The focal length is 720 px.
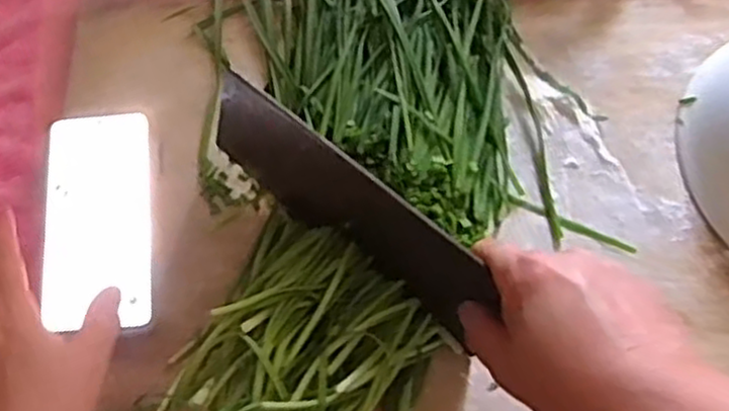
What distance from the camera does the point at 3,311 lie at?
1.152 feet

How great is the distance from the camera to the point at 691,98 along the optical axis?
530 millimetres

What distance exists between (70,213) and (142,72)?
0.416ft

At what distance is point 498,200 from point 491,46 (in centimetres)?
11.0

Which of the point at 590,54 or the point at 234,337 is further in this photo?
the point at 590,54

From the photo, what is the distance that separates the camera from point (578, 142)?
0.52 metres

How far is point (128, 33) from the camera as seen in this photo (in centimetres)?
51.9

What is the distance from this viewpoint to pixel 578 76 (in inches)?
21.05

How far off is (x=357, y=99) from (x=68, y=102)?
211 mm

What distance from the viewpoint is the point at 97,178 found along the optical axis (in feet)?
1.51

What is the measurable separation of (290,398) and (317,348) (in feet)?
0.10

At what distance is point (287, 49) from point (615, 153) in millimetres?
223

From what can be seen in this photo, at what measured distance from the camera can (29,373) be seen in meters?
0.34

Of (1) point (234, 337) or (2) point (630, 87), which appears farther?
(2) point (630, 87)

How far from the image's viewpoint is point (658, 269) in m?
0.49

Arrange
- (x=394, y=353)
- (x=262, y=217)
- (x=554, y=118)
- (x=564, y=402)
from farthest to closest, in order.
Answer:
(x=554, y=118) → (x=262, y=217) → (x=394, y=353) → (x=564, y=402)

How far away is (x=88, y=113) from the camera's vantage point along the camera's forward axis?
0.50 m

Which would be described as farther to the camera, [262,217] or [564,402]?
[262,217]

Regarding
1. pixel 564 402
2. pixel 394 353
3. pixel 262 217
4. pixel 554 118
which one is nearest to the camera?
pixel 564 402

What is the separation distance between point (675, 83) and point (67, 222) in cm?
41.6

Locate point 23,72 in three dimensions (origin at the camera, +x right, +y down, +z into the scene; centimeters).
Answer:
(-26.4, -10.3, 51.2)

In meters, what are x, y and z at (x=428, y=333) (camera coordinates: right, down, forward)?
(0.031, 0.071, 0.433)

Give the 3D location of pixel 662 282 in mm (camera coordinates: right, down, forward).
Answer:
(167, 43, 487)
